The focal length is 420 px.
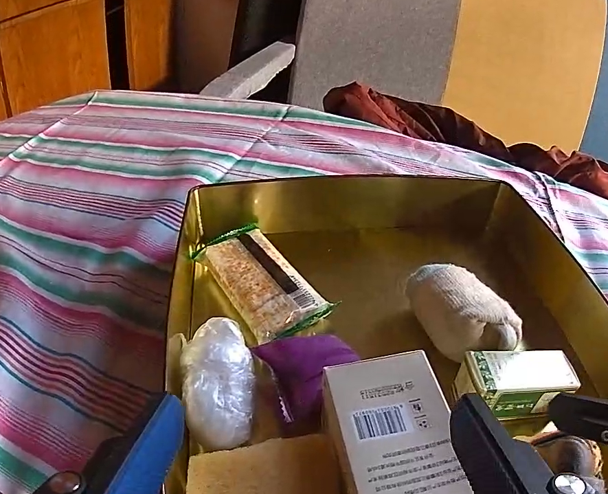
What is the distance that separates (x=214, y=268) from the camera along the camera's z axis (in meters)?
0.293

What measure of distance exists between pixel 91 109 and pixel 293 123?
0.327 m

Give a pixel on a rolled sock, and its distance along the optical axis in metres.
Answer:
(463, 310), 0.236 metres

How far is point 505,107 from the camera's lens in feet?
2.972

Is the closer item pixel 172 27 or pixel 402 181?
pixel 402 181

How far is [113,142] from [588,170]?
2.074ft

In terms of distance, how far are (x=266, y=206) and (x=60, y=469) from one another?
242mm

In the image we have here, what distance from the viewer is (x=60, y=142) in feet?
1.618

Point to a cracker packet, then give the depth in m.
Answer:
(264, 283), 0.278 m

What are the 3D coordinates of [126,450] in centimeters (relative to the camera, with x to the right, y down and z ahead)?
(-4.1, 4.5, 8.2)

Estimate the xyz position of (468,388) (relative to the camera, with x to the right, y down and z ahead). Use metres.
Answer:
(0.092, 0.078, 0.213)

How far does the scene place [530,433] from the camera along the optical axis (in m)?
0.212

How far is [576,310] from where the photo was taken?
0.866 ft

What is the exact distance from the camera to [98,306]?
10.95 inches

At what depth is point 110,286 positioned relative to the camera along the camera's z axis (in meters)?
0.293

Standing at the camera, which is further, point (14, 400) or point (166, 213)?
point (166, 213)

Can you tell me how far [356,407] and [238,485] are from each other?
0.061 m

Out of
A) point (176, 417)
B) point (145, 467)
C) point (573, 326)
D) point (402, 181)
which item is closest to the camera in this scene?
point (145, 467)

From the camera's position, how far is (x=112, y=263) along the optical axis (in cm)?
31.3

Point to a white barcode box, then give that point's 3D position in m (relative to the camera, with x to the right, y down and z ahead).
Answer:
(401, 455), at (0.039, 0.082, 0.150)
